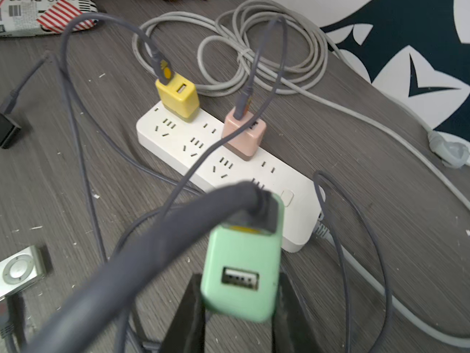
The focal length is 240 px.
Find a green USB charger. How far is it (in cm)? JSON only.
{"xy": [244, 296], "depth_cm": 7.6}
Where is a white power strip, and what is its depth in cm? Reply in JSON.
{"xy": [176, 139], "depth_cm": 28.4}
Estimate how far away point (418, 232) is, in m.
0.30
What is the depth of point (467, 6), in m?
0.32
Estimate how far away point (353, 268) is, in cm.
26.5
